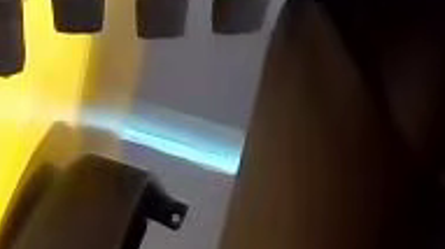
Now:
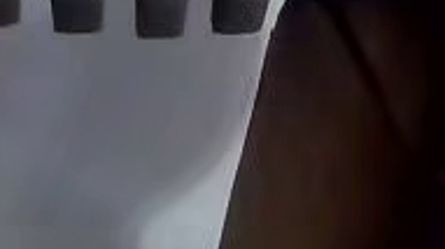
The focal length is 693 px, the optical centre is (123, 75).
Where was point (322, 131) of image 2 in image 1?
on the gripper
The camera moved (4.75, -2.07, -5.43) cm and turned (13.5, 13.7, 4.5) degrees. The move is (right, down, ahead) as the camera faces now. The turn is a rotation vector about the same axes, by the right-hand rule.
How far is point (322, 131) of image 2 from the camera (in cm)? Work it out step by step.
Match in image 1: it moves with the camera, so can't triangulate
Depth ≈ 5.6 cm
